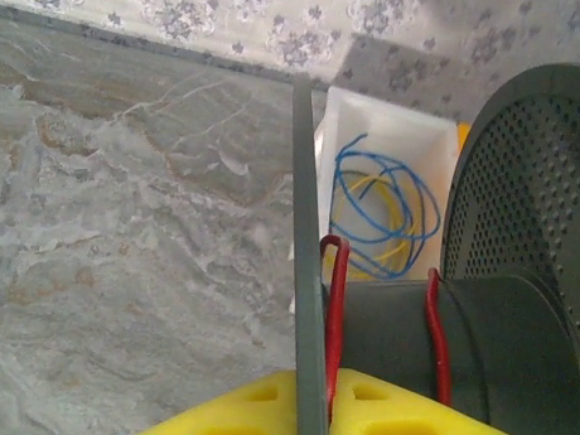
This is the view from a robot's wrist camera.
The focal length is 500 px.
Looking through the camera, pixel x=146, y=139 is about 0.432 m away.
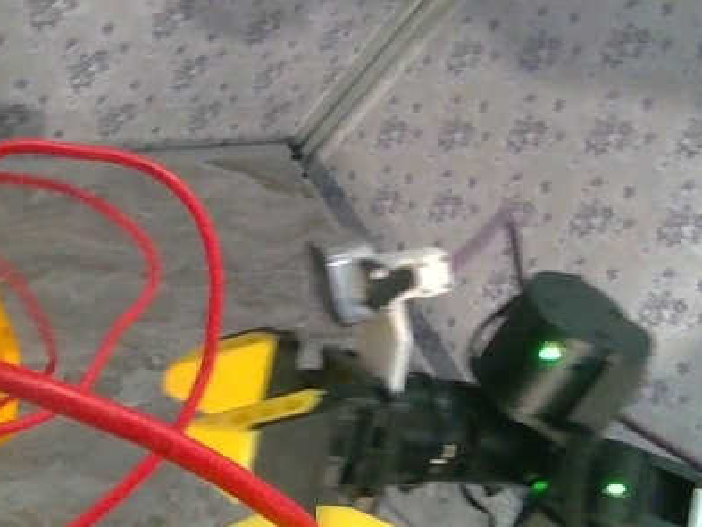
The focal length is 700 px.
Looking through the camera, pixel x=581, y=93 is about 0.748 m away.
